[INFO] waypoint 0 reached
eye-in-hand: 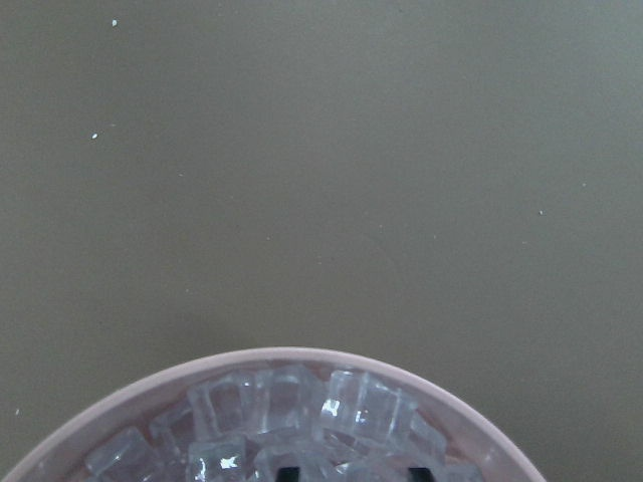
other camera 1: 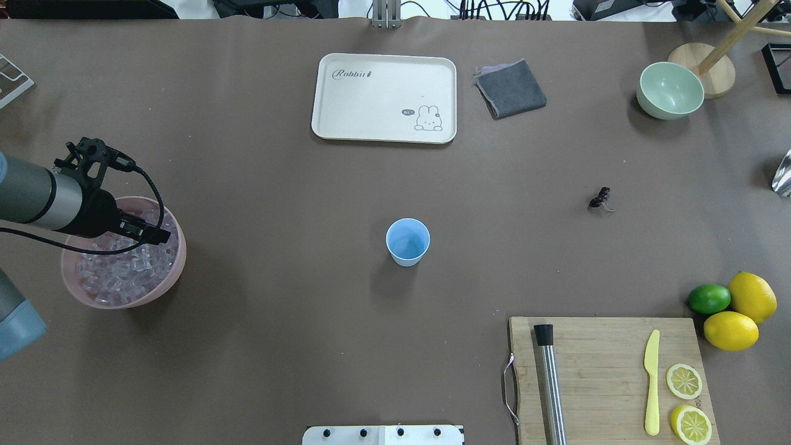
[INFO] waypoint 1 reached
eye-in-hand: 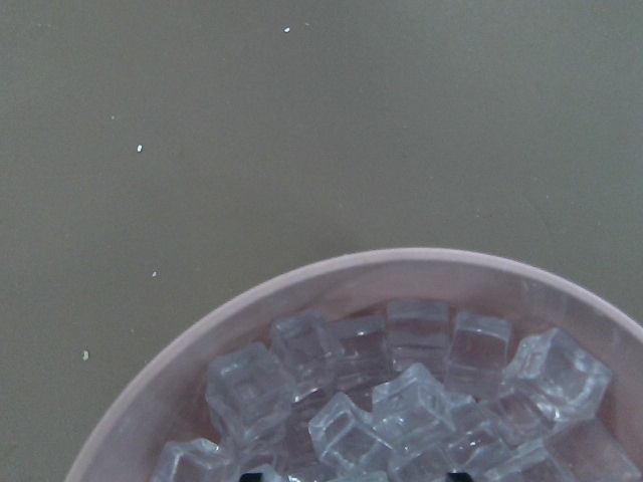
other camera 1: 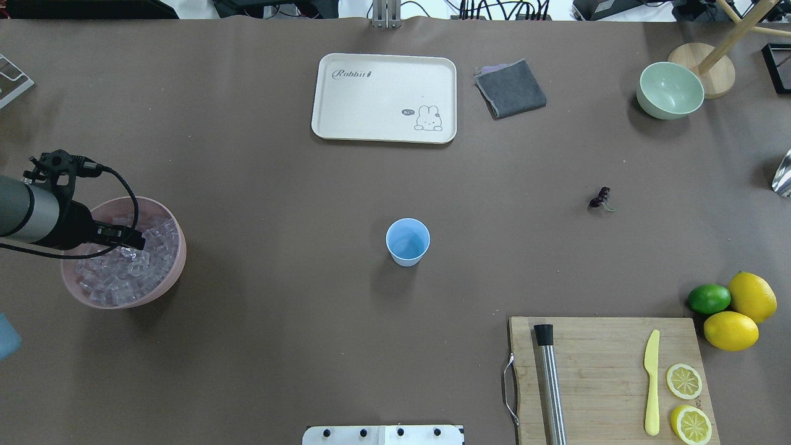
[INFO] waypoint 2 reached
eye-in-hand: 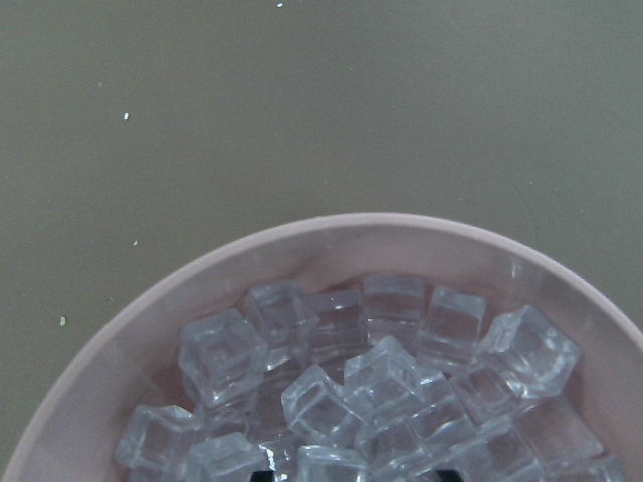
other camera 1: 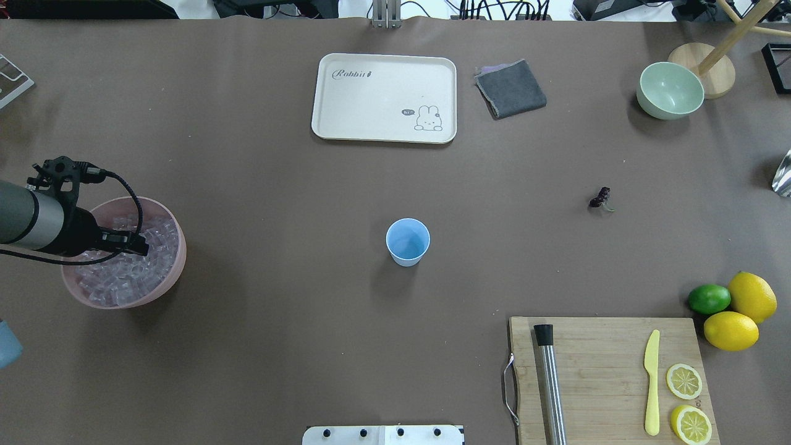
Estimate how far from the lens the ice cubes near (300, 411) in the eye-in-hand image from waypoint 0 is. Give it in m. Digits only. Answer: 0.146
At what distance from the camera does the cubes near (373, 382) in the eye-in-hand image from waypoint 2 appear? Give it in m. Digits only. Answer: 0.172
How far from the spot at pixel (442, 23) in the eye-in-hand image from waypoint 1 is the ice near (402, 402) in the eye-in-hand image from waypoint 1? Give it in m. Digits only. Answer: 0.189
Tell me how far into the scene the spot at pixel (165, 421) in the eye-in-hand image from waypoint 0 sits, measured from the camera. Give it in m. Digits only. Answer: 0.136
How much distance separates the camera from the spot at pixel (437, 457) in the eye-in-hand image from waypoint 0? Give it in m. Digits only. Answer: 0.153
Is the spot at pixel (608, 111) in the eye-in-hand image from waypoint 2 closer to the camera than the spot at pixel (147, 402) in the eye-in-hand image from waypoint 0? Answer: no
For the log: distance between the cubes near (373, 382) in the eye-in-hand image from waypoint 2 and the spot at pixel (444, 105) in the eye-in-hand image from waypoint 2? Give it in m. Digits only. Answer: 0.144
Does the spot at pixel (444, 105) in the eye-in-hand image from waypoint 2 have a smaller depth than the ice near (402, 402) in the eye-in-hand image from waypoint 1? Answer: no
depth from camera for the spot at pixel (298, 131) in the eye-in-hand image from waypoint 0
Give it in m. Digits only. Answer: 0.252
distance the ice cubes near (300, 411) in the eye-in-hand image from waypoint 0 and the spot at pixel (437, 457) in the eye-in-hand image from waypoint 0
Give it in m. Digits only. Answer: 0.049
